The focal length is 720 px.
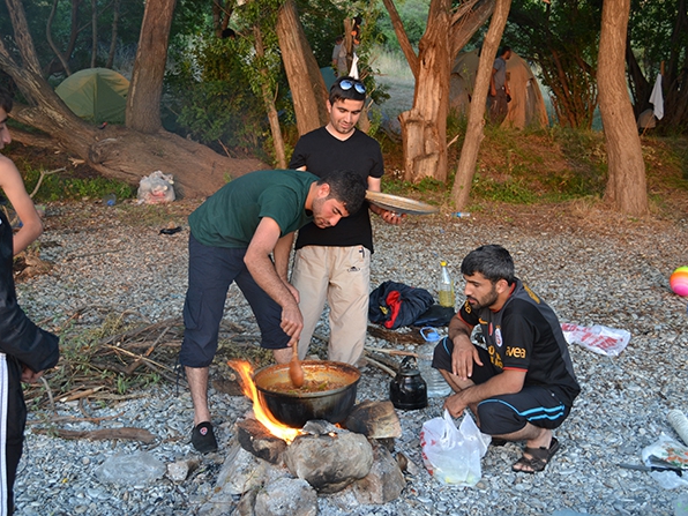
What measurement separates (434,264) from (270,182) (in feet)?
14.9

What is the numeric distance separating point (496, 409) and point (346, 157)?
1.80 meters

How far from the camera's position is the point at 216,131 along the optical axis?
12.5 m

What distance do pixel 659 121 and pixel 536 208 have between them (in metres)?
6.68

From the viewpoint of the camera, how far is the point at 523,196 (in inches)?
451

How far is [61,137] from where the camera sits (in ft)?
39.1

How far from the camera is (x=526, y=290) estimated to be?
3.81m

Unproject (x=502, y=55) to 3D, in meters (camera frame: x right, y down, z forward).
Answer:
(3.16, -4.03, 14.34)

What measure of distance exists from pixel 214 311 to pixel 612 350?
311 centimetres

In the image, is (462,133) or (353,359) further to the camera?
(462,133)

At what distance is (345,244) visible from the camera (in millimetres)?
4532

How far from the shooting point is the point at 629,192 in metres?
10.0

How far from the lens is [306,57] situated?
35.6 feet

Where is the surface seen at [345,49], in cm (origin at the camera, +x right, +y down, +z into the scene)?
(3, -314, 1078)

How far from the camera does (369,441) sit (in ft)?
11.9

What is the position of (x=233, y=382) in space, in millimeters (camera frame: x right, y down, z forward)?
(-729, 825, 4733)

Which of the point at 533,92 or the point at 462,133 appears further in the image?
the point at 533,92

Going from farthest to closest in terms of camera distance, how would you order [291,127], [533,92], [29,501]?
[533,92] > [291,127] > [29,501]

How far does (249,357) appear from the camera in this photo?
507 cm

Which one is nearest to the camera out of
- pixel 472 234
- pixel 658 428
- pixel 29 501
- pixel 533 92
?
pixel 29 501

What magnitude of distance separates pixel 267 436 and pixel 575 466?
163 centimetres

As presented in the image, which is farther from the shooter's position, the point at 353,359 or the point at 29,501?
the point at 353,359

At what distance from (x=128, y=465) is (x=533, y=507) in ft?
6.64
